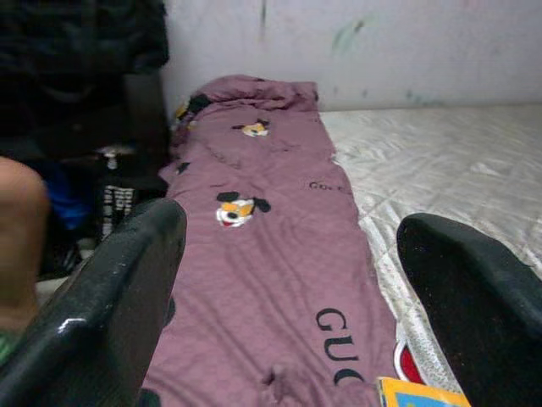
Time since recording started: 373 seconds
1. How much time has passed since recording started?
373 seconds have passed since recording started.
2. how far past the point at (x=493, y=278) is the blanket @ (x=254, y=281), depth-wise
Tell me briefly.
52.4 cm farther.
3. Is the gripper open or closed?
It is open.
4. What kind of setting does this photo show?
It looks like an indoor room with bedding or fabric spread out beside a wall.
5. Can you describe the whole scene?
A mauve cloth with cartoon faces and dark lettering is laid out in the middle, next to a pale quilted surface, with a marked, light-coloured wall behind. Dark bags or similar items are piled on the left near part of a person's bare limb, and two black gripper fingers frame the view.
